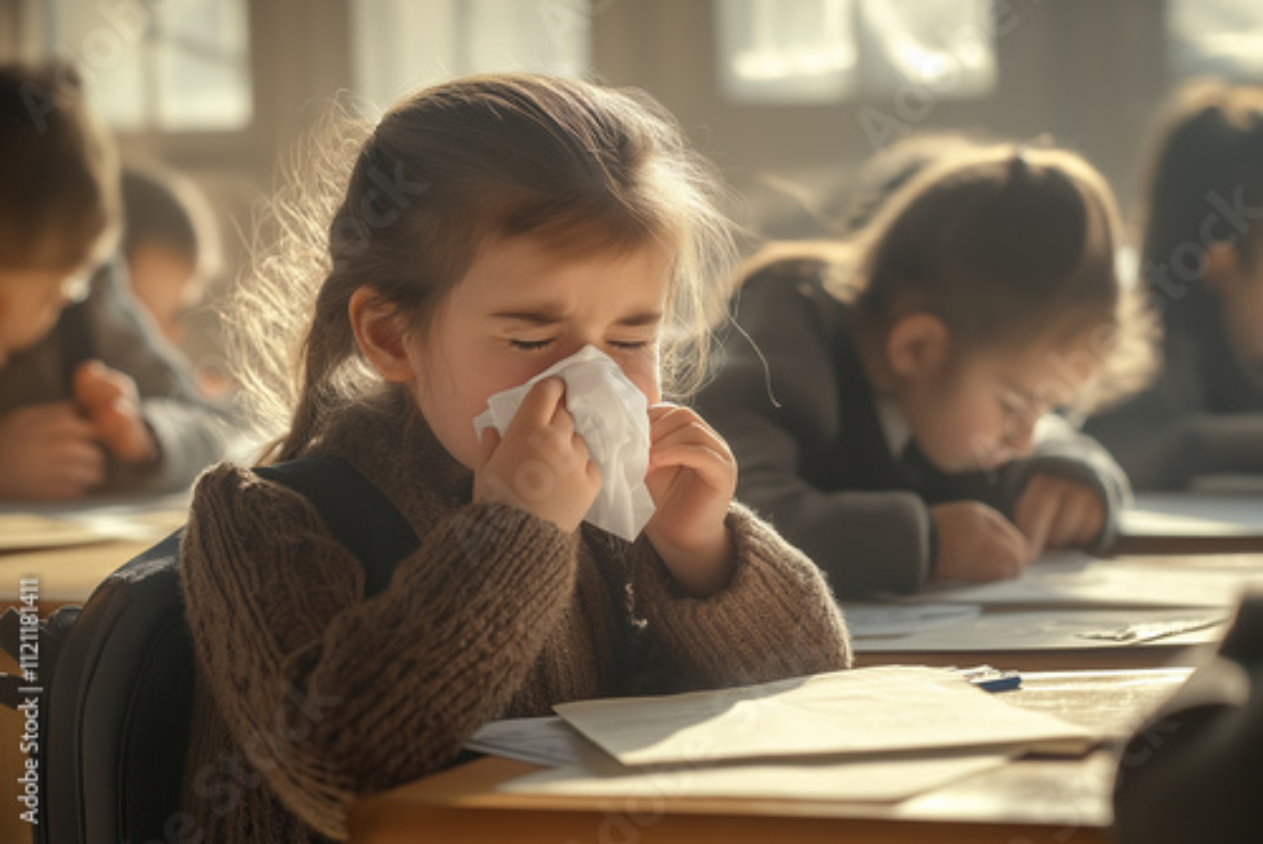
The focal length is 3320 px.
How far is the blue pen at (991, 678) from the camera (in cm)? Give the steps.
Opposite edges: (960, 670), (1021, 683)
Physical size parallel to the image plane ≈ 2.8 cm
Apparent size = √((1021 - 960)² + (683 - 670)²) = 62 px
Distance = focal length · physical size / apparent size = 3320 · 2.8 / 62 = 149.9 cm
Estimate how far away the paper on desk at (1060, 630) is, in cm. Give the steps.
Opposite edges: (855, 638), (1215, 628)
Physical size parallel to the image plane ≈ 18.1 cm
Apparent size = √((1215 - 855)² + (638 - 628)²) = 360 px
Distance = focal length · physical size / apparent size = 3320 · 18.1 / 360 = 166.9 cm
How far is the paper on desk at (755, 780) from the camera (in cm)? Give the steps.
Opposite edges: (499, 786), (988, 770)
Physical size parallel to the image plane ≈ 19.3 cm
Apparent size = √((988 - 499)² + (786 - 770)²) = 489 px
Distance = focal length · physical size / apparent size = 3320 · 19.3 / 489 = 131.0 cm
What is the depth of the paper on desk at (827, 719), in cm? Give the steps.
Opposite edges: (595, 745), (1087, 729)
Physical size parallel to the image plane ≈ 20.5 cm
Apparent size = √((1087 - 595)² + (745 - 729)²) = 492 px
Distance = focal length · physical size / apparent size = 3320 · 20.5 / 492 = 138.3 cm
